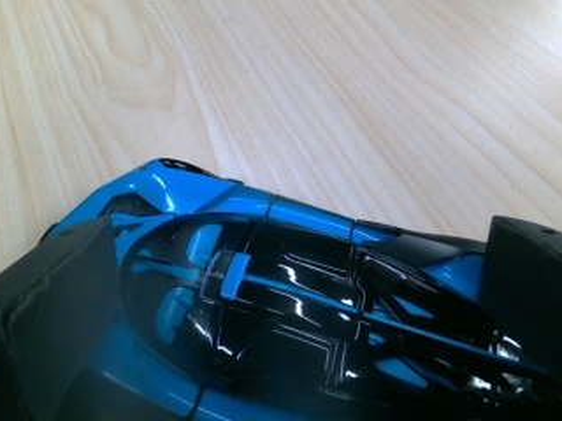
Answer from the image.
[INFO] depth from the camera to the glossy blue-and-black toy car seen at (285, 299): 3.3 inches
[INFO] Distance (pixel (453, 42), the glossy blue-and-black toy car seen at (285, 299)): 6.6 inches
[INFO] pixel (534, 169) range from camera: 5.9 inches
